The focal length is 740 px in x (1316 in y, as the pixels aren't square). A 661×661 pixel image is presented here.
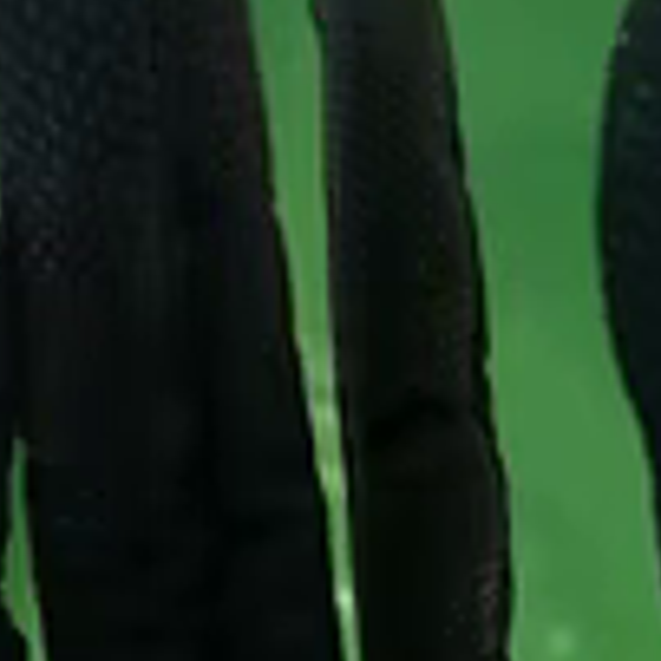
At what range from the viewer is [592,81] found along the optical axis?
110.2 cm

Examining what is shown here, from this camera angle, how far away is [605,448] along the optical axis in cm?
112.6

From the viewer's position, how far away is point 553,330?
111.5 cm

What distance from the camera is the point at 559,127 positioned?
1.103 metres

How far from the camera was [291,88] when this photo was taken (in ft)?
3.721
